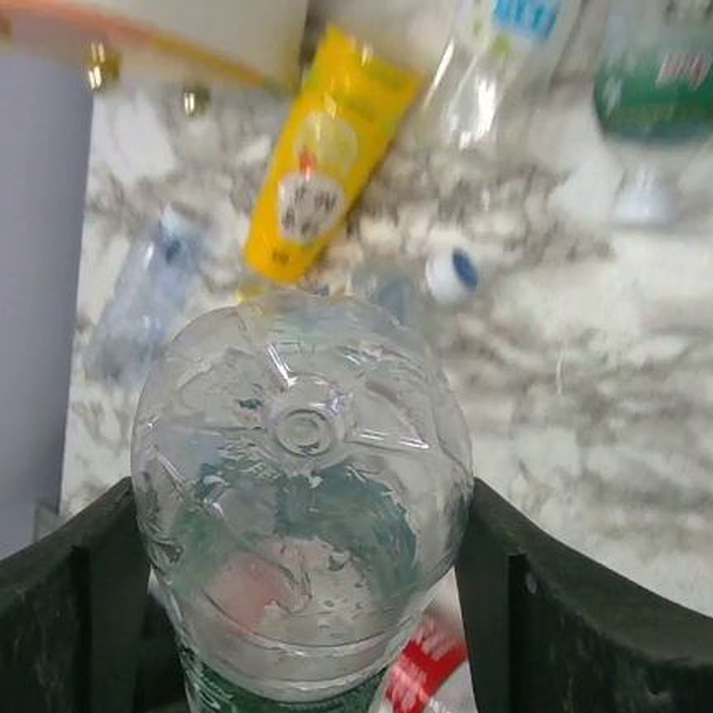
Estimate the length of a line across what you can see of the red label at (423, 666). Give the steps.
Physical span ≈ 6.1 cm
Opposite edges: (393, 707), (453, 627)
Apparent span = √((453 − 393)² + (707 − 627)²) = 100 px
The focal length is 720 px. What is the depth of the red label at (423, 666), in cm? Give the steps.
Distance from the camera = focal length × physical span / apparent span = 720 × 6.1 / 100 = 43.9 cm
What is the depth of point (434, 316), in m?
0.47
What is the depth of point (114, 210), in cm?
70.0
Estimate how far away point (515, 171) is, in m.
0.43
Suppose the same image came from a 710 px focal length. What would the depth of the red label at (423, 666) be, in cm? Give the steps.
Distance from the camera = focal length × physical span / apparent span = 710 × 6.1 / 100 = 43.3 cm
